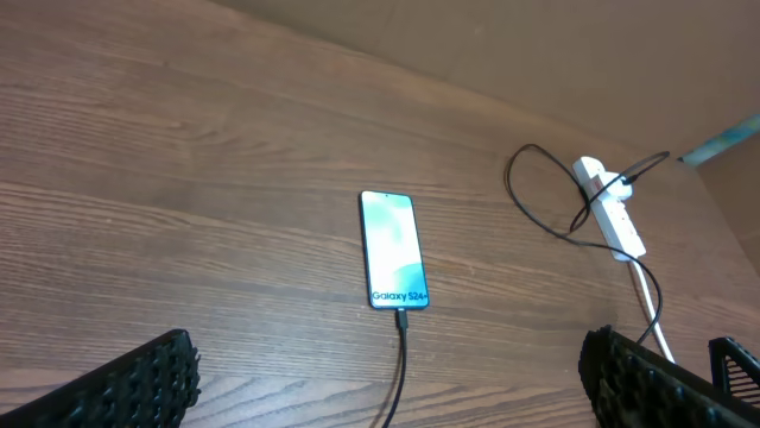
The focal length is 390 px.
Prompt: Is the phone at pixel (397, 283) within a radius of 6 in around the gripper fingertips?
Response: no

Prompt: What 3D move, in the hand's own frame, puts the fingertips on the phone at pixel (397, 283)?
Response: right: 0.8 in, down: 8.0 in, forward: 12.0 in

